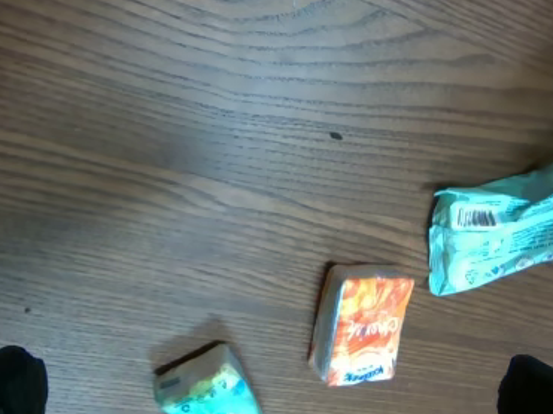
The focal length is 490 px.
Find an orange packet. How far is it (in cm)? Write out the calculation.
Pixel: (365, 294)
Opposite edges: (346, 384), (373, 265)
Span in the image = sqrt((373 - 346)^2 + (384 - 265)^2) = 122 px
Physical span: about 7.8 cm
Distance from the camera = focal length * physical span / span in the image = 490 * 7.8 / 122 = 31.3 cm
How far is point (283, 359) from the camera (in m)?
0.324
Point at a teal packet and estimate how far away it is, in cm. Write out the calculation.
Pixel: (514, 224)
Opposite edges: (504, 179), (527, 267)
Span in the image = sqrt((527 - 504)^2 + (267 - 179)^2) = 91 px
Physical span: about 6.1 cm
Distance from the camera = focal length * physical span / span in the image = 490 * 6.1 / 91 = 32.8 cm
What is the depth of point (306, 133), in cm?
28.8
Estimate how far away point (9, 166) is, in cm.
24.9
